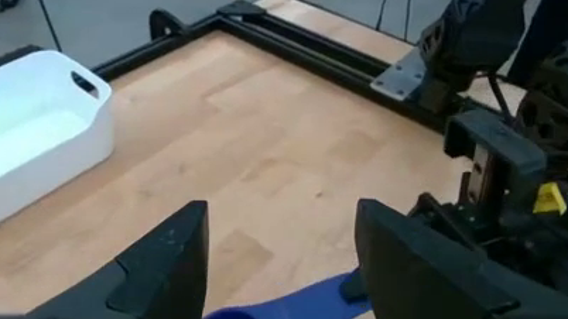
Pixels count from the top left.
Point (x=339, y=259) has a depth from the camera of 17.4 inches.
Judging by eye, point (x=95, y=17) is 95.8 inches from the camera.
For point (x=74, y=188) versus point (x=399, y=251), the deeper object is point (x=74, y=188).
Between point (x=173, y=24) and point (x=399, y=251), the distance is 26.4 inches.
Looking at point (x=173, y=24) and point (x=133, y=17), the camera sits closer to point (x=173, y=24).
The picture puts point (x=3, y=137) at a depth of 19.6 inches.
